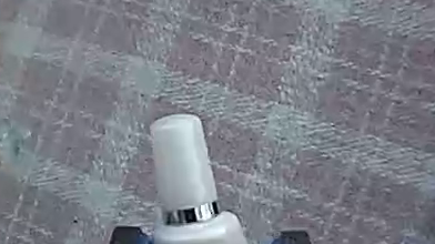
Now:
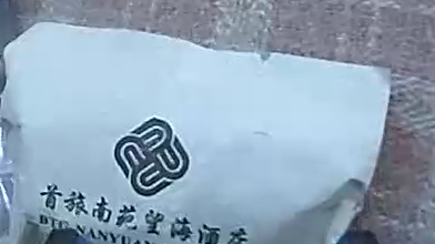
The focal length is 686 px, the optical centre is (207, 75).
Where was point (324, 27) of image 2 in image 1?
out of view
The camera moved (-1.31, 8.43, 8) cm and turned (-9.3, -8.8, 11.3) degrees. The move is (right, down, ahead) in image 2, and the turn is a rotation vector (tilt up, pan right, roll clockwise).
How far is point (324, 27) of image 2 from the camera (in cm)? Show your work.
In image 1: out of view, so can't triangulate
Depth by eye ≈ 12.5 cm
